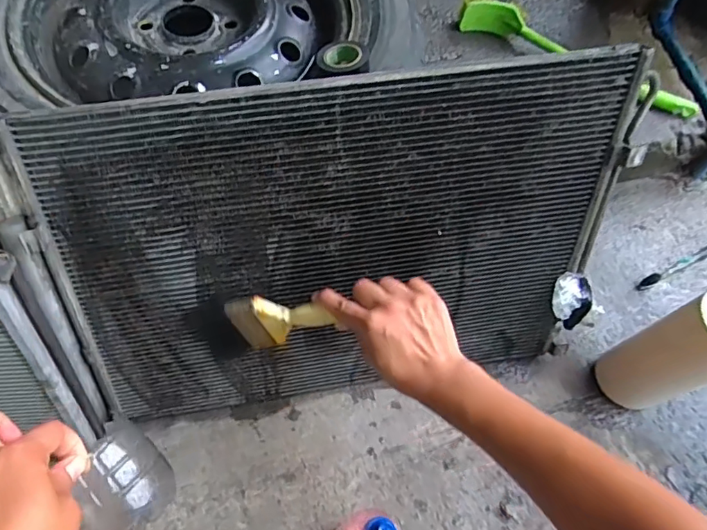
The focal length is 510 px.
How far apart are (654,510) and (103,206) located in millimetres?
449

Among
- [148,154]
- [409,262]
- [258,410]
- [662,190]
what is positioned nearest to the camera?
[148,154]

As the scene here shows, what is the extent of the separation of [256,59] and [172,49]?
0.109 meters

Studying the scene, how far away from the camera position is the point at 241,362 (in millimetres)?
583

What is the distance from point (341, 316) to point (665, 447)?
0.470m

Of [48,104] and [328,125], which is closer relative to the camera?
[328,125]

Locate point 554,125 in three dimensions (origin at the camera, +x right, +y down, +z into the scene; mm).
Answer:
(180, -126, 502)

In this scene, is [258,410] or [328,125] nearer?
[328,125]

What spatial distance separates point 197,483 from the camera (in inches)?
22.51

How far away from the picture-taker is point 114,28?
55.0cm

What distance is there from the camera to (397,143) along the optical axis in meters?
0.471

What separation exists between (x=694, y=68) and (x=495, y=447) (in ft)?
2.587

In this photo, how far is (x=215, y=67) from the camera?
21.50 inches

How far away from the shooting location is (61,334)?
1.601 feet

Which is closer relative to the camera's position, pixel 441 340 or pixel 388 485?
pixel 441 340

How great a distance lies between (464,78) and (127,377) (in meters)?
0.457

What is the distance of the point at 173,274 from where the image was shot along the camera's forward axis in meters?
0.489

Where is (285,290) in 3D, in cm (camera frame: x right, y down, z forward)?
(-7.4, 2.8, 53.9)

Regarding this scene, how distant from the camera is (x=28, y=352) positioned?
0.415m

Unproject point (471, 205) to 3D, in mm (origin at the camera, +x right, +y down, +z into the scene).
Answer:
(115, -59, 536)

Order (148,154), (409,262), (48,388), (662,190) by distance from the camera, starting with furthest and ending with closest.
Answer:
(662,190)
(409,262)
(48,388)
(148,154)

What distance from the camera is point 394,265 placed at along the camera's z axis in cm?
55.3

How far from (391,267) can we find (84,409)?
364mm
